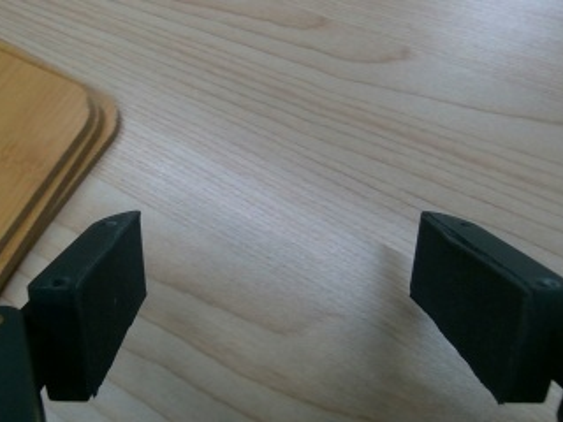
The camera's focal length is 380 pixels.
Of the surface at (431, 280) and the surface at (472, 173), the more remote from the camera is the surface at (472, 173).
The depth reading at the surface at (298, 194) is 12 cm.
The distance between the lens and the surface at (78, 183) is 12 cm.
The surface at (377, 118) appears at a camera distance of 13 cm.
